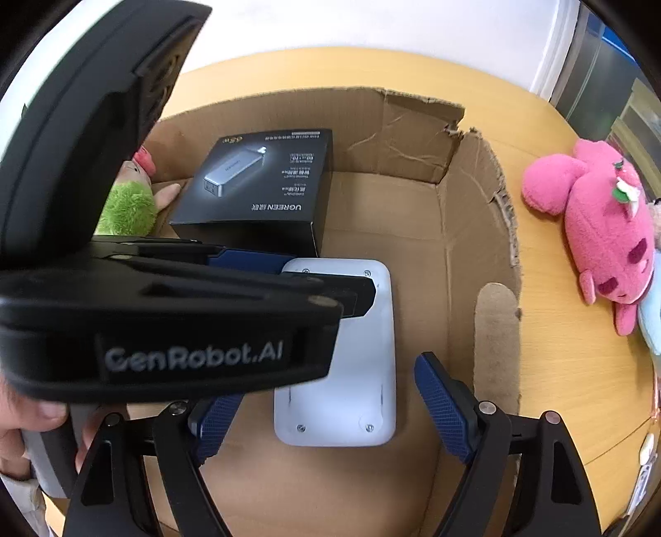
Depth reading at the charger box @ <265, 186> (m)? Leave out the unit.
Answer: 0.140
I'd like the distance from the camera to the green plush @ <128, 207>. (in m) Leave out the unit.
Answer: 0.154
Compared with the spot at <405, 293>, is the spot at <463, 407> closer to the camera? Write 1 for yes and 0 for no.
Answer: 1
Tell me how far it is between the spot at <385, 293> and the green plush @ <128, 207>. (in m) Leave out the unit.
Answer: 0.209
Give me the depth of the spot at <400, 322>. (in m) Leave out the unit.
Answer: 0.152
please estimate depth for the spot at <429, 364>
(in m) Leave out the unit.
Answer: 0.099
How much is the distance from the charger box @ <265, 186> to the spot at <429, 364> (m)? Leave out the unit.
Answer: 0.130
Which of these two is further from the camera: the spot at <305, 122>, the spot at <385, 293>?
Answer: spot at <305, 122>
